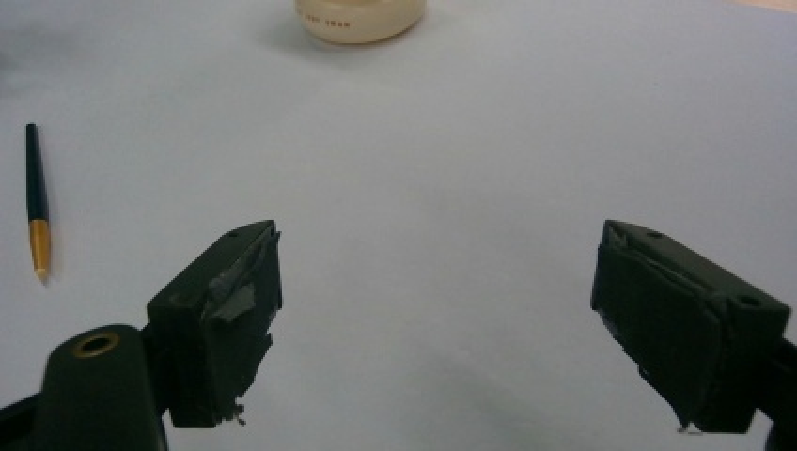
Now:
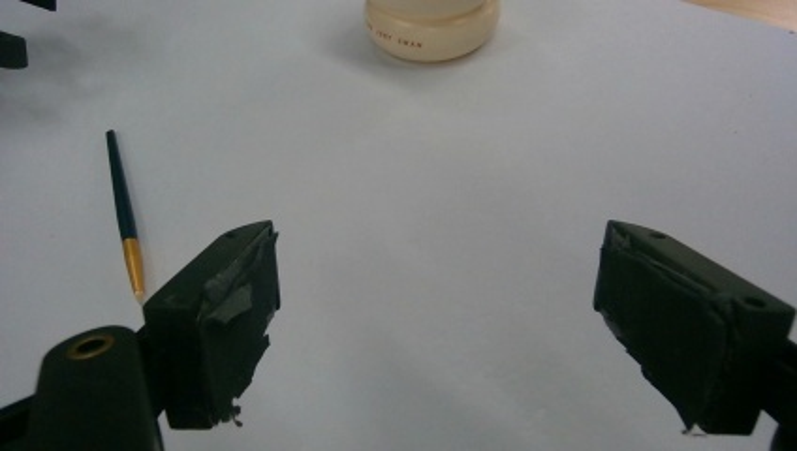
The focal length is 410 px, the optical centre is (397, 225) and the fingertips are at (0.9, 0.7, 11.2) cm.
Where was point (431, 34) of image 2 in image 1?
[359, 14]
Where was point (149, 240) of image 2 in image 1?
[61, 222]
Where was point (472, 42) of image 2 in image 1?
[402, 21]
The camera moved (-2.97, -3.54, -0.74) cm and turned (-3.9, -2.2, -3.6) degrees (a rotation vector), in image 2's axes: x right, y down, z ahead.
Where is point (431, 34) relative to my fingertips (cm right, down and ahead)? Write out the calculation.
Match in image 1: (359, 14)
Lens distortion: small
With the camera's turn undone = (359, 14) rotated by (3.9, 2.2, 3.6) degrees = (388, -24)
Shift in y = -24 - 34 = -58 px
Pixels from centre = -24 - 225 = -249 px
Depth = (focal length * move down - pixels from centre * move ahead) / shift = (410 * (-3.54) - (-249) * (-0.74)) / (-58) = (-1451.4 - 184.26) / (-58) = -1635.66 / (-58) = 28.2 cm
Right of the camera = (x - centre x) * depth / focal length = (431 - 397) * 28.2 / 410 = 2.3 cm
Down from the camera = (y - centre y) * depth / focal length = (34 - 225) * 28.2 / 410 = -13.1 cm
Offset = (right, down, depth) - fingertips = (2.3, -13.1, 28.2) - (0.9, 0.7, 11.2) = (1.4, -13.8, 17.0) cm
Between the fingers? no
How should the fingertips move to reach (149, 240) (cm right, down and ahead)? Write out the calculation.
Match in image 1: (61, 222)
Lens distortion: small
With the camera's turn undone = (61, 222) rotated by (3.9, 2.2, 3.6) degrees = (87, 174)
Shift in y = 174 - 240 = -66 px
Pixels from centre = 174 - 225 = -51 px
Depth = (focal length * move down - pixels from centre * move ahead) / shift = (410 * (-3.54) - (-51) * (-0.74)) / (-66) = (-1451.4 - 37.74) / (-66) = -1489.14 / (-66) = 22.6 cm
Right of the camera = (x - centre x) * depth / focal length = (149 - 397) * 22.6 / 410 = -13.7 cm
Down from the camera = (y - centre y) * depth / focal length = (240 - 225) * 22.6 / 410 = 0.8 cm
Offset = (right, down, depth) - fingertips = (-13.7, 0.8, 22.6) - (0.9, 0.7, 11.2) = (-14.6, 0.1, 11.4) cm
Between the fingers? no
